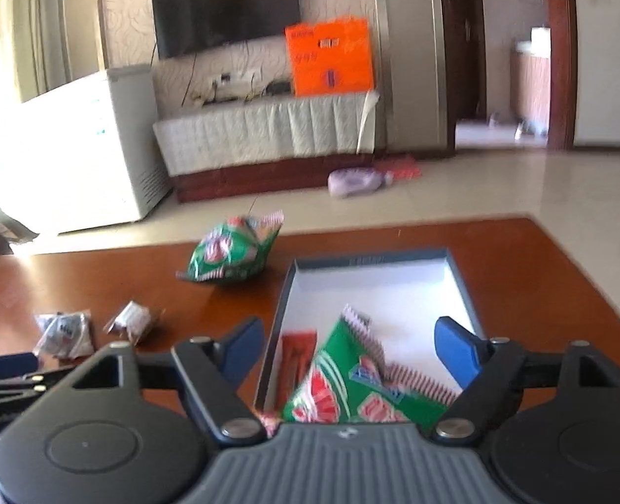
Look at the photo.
What is the distance between the camera and the surface at (394, 295)? (Unit: m)
0.38 meters.
depth of the surface at (609, 190)
(Unit: m)
1.50 meters from the camera.
I need to know which is nearer the camera, the surface at (391, 305) or the surface at (442, 88).
The surface at (391, 305), it seems.
How far apart are the surface at (442, 88) and the surface at (377, 296) in real space, point to point? (Unit: m)
roughly 2.01 meters
Next: depth of the surface at (556, 220) minus depth of the surface at (377, 296). (Unit: m)
0.95 meters, approximately.
Report the depth value at the surface at (201, 140). (Unit: m)
Roughly 1.85 meters from the viewpoint.
What's the length of the vector from the surface at (609, 190) to the surface at (394, 295)? (Unit: m)
Just about 1.97 meters.
What's the distance between the surface at (556, 220) and the surface at (391, 305)? (Unit: m)
It comes to 1.39 meters.
